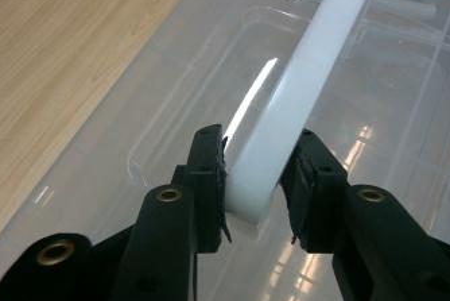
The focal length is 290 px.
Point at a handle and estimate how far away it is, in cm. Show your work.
Position in the image: (297, 87)
Endpoints: (274, 91), (312, 108)
Span in pixels = sqrt((312 - 274)^2 + (108 - 91)^2) = 42 px
Real span: about 1.4 cm
Distance = focal length * real span / span in pixels = 290 * 1.4 / 42 = 9.7 cm
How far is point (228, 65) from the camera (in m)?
0.359
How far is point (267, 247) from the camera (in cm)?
30.4
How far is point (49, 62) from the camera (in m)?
0.340
